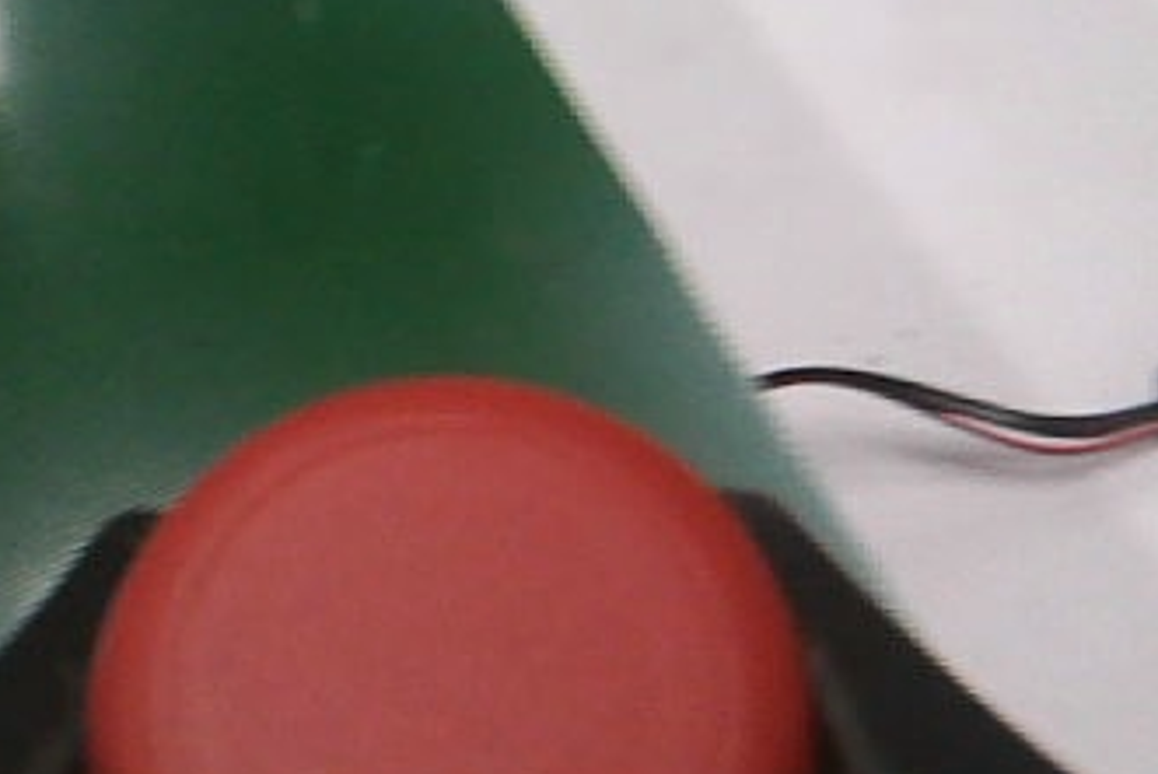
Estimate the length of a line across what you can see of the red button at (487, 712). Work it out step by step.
True size ≈ 3.5 cm
Endpoints: (92, 712), (809, 712)
Size in pixels = 809 − 92 = 717 px
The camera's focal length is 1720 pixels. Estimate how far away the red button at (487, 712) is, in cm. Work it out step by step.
Depth = focal length × true size / size in pixels = 1720 × 3.5 / 717 = 8.4 cm
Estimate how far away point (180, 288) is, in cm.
24.0
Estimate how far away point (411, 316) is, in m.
0.237
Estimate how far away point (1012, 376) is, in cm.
30.7
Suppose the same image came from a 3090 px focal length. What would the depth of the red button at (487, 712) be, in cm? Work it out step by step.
Depth = focal length × true size / size in pixels = 3090 × 3.5 / 717 = 15.1 cm
